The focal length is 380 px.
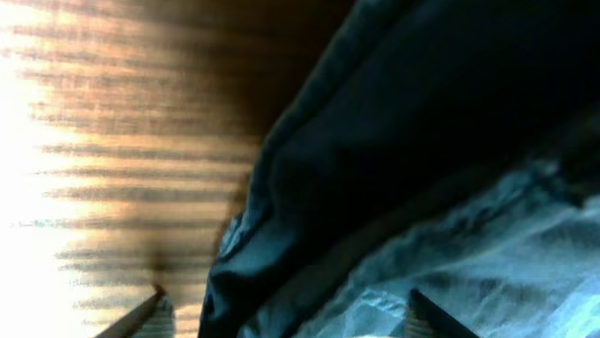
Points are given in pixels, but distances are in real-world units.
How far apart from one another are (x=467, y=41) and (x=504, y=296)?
9.3 cm

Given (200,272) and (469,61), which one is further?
(200,272)

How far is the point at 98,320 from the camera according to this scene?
0.305 ft

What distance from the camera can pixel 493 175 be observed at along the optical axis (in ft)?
0.276

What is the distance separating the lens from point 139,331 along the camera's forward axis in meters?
0.073

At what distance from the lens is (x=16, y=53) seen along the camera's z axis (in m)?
0.051

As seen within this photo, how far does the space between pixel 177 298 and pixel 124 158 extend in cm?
4.7

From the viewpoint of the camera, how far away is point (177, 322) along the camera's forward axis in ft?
0.346

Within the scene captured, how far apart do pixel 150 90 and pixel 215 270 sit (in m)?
0.046

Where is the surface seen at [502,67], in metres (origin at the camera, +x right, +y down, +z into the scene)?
(0.041, -0.020, 0.076)

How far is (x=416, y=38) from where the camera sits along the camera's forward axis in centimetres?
6.8

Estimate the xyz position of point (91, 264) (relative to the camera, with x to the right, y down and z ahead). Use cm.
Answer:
(-4.6, 2.1, 8.0)

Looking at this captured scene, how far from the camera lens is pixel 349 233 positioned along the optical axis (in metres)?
0.087

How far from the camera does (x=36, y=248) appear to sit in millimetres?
73

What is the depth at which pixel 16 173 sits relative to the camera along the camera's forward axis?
62 mm

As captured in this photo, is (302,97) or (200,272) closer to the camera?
(302,97)

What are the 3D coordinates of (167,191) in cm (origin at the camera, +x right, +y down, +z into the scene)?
(-2.7, 0.5, 7.5)

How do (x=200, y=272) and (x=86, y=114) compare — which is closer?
(x=86, y=114)

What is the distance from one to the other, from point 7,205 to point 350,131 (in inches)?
2.56
